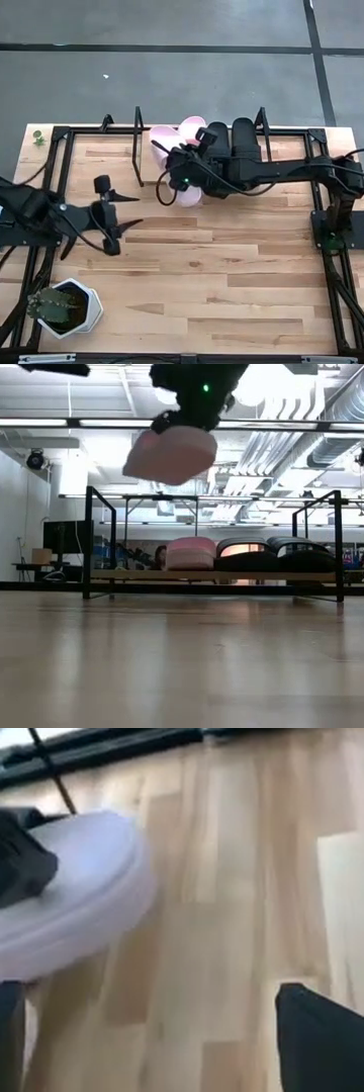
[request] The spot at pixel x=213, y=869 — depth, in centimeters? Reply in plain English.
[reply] I'd say 53.9 centimeters.
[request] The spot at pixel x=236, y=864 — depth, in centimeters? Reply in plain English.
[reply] I'd say 53.3 centimeters.
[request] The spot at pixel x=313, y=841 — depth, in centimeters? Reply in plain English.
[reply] I'd say 52.7 centimeters.
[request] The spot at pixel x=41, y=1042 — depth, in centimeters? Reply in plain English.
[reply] I'd say 45.3 centimeters.
